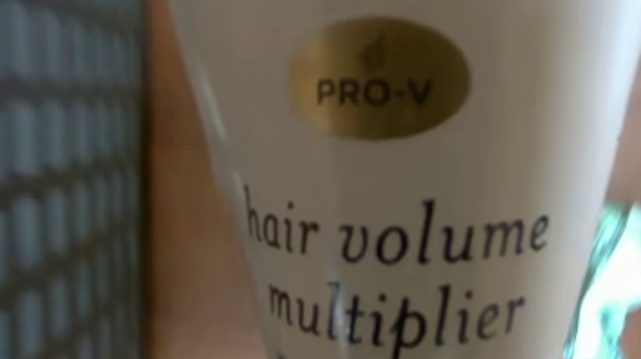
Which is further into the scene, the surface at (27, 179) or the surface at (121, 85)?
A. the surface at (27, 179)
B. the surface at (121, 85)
B. the surface at (121, 85)
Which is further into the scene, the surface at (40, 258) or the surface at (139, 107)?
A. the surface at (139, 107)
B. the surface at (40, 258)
A. the surface at (139, 107)
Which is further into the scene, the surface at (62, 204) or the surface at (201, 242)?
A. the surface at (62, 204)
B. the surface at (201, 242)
B. the surface at (201, 242)
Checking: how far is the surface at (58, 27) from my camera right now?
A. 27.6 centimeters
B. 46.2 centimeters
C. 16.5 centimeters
A. 27.6 centimeters
